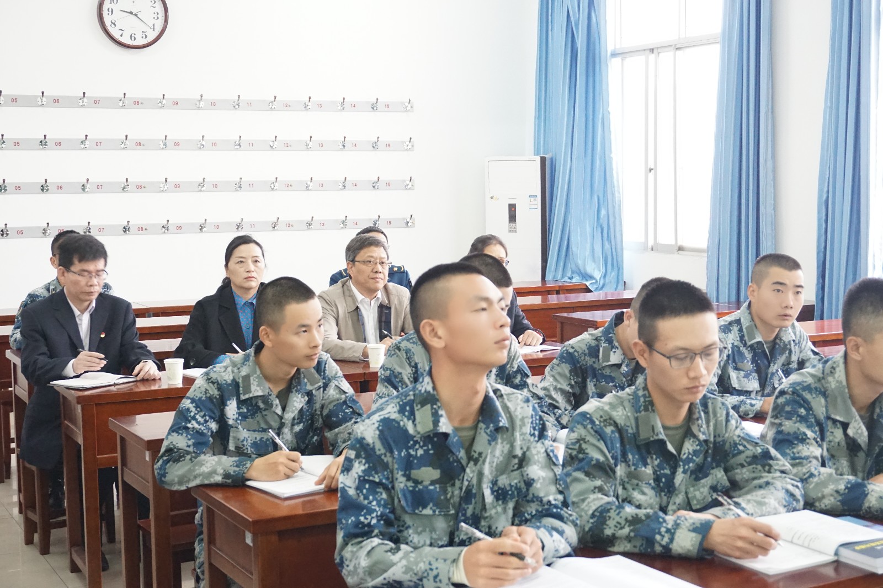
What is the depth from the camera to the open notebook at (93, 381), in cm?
502.5
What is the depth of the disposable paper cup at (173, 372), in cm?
483.6
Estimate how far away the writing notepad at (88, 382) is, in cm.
502.5
